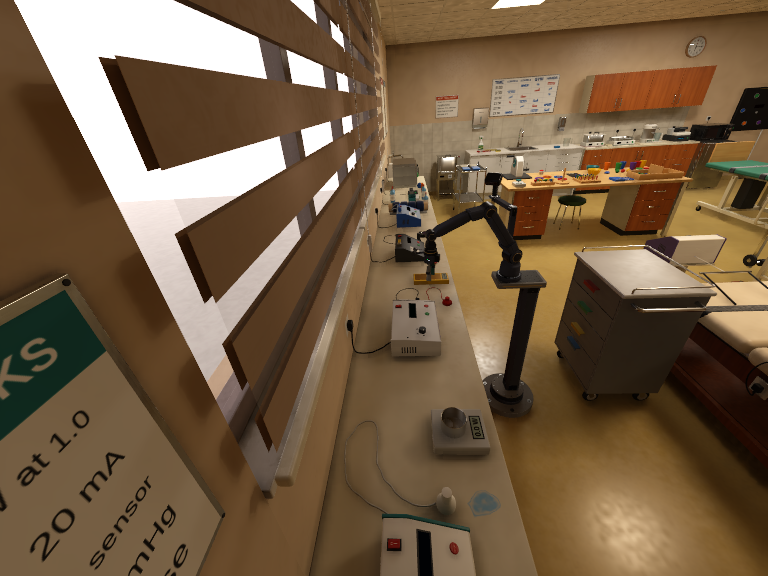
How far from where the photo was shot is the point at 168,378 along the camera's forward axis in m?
0.352

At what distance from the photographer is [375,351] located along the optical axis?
1469 mm

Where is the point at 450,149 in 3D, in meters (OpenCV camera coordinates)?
(1.395, -2.904, 6.562)

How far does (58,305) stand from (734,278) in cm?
511.3

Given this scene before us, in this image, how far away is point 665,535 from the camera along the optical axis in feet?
4.961

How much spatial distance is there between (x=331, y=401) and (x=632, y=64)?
7950mm

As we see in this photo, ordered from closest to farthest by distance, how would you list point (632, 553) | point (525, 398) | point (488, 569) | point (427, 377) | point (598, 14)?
1. point (488, 569)
2. point (427, 377)
3. point (632, 553)
4. point (525, 398)
5. point (598, 14)

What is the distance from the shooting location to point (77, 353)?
247 millimetres

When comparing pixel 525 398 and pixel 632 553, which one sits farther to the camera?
pixel 525 398

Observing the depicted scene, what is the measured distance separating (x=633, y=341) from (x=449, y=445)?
5.023 feet

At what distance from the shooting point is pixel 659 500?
1640mm

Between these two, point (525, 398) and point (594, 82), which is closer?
point (525, 398)

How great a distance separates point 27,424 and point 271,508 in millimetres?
504

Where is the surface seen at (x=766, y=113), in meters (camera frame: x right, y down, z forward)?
(7.245, -3.305, 5.927)

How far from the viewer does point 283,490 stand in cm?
65.3

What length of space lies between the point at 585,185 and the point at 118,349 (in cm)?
498.0

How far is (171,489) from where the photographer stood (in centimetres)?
33.8

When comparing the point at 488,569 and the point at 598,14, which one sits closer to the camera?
the point at 488,569

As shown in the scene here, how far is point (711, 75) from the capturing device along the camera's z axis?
214.96 inches

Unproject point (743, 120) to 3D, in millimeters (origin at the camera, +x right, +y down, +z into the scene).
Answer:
(6896, -3213, 6002)

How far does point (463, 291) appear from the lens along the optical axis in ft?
11.536

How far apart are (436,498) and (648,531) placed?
141.5cm

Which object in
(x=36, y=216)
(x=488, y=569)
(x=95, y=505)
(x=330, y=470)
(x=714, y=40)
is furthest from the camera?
(x=714, y=40)
